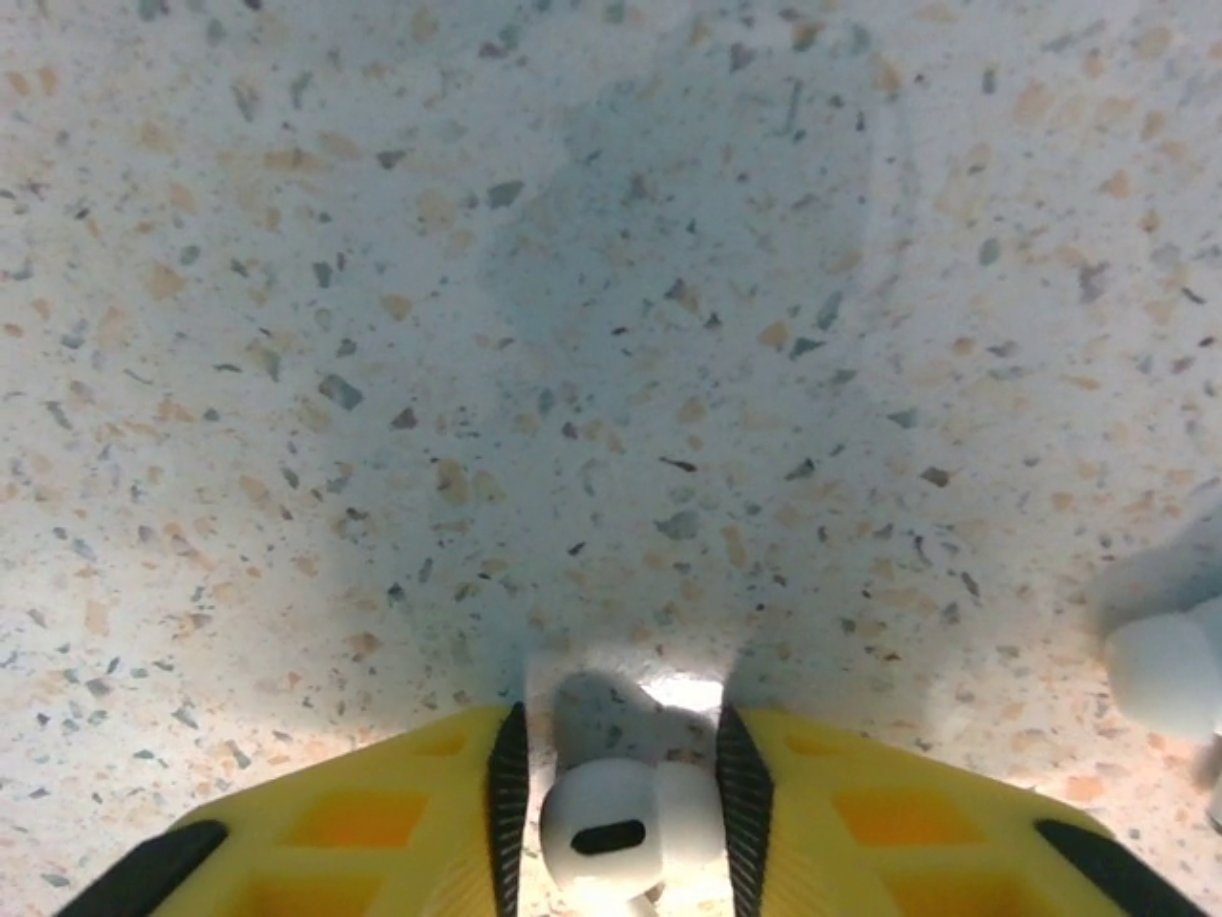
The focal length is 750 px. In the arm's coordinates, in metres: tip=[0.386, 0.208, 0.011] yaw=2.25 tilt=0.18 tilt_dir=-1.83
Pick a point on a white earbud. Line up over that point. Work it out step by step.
White earbud: pixel (611, 826)
Going straight down, the gripper lands at: (624, 743)
Error right in the picture: about 0.000 m
Error up in the picture: about -0.002 m
Picture right, in the arm's axes = (cos(yaw), sin(yaw)) = (cos(2.25), sin(2.25)) = (-0.628, 0.778)
Picture up, in the arm's axes = (-sin(yaw), cos(yaw)) = (-0.778, -0.628)
Move = error right * picture right + error up * picture up = 0.000 * (-0.628, 0.778) + (-0.002) * (-0.778, -0.628) = (0.002, 0.001) m
New position = tip + move = (0.386, 0.208) + (0.002, 0.001) = (0.388, 0.209) m
Distance to move = sqrt(0.002^2 + 0.001^2) = 0.002 m
Lined up already (within 0.02 m)? 0.002 < 0.02, so yes
